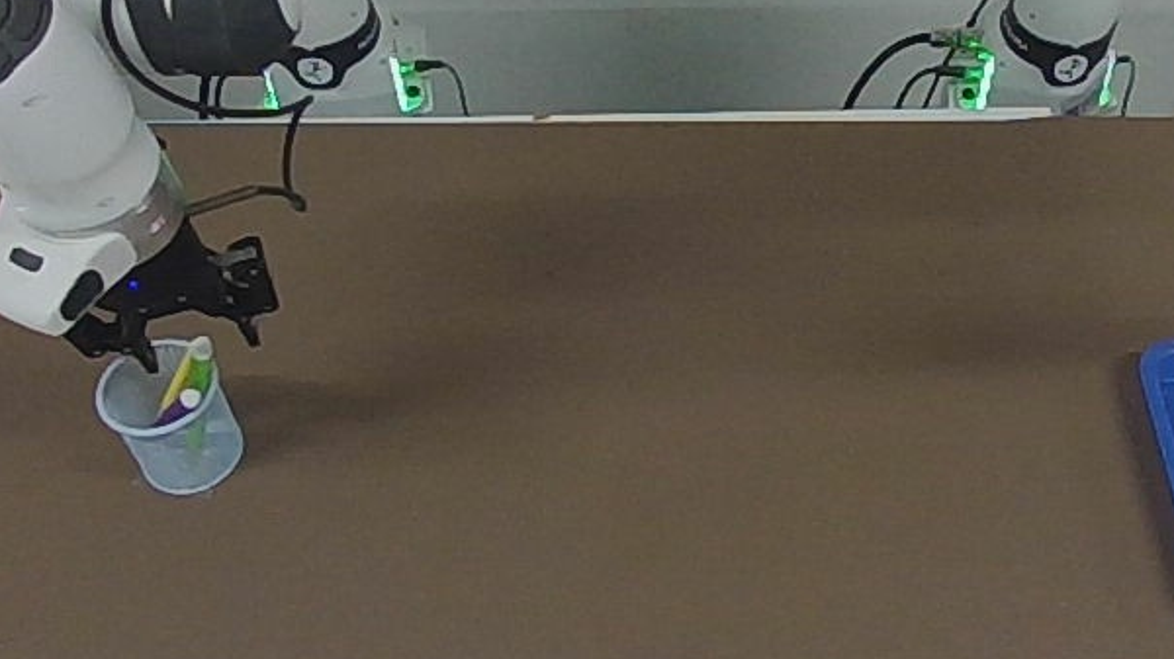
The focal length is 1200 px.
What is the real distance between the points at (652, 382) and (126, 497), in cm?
44.5
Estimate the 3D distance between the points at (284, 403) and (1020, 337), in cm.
65.7
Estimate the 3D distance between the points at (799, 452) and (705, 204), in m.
0.292
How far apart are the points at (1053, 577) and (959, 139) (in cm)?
49.0
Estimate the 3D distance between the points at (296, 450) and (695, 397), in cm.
34.2
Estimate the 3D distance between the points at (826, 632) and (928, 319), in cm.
32.4
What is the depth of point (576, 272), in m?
1.132
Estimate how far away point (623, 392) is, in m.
1.052
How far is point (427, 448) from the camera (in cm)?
101.8
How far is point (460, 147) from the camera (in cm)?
122.0
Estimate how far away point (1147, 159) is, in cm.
121.5
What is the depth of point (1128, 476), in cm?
101.0
